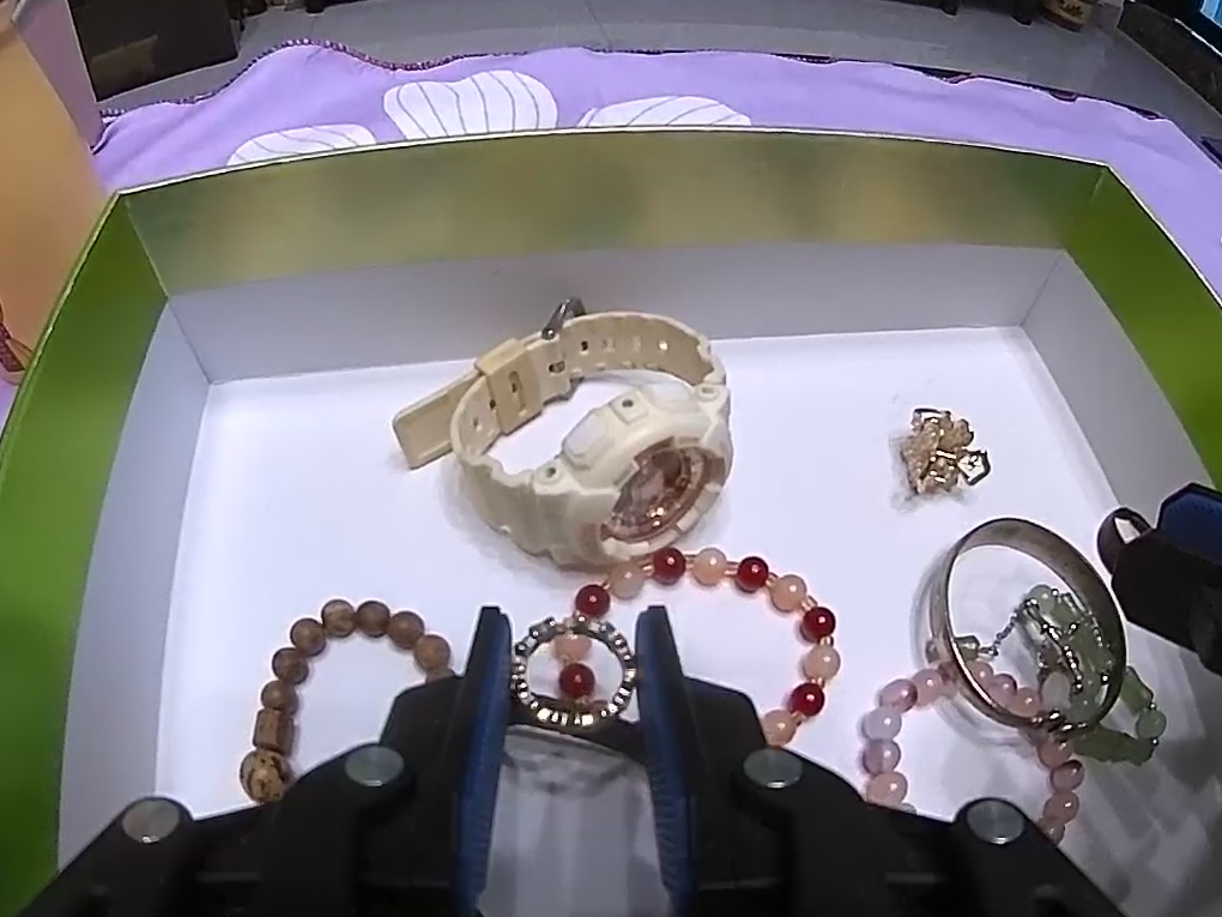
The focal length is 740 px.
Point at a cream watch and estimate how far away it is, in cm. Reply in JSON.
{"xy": [631, 477], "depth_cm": 15.0}
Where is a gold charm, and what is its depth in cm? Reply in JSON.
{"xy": [938, 456], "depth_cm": 17.5}
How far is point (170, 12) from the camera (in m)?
1.154
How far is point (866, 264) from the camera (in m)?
0.192
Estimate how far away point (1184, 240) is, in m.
0.277
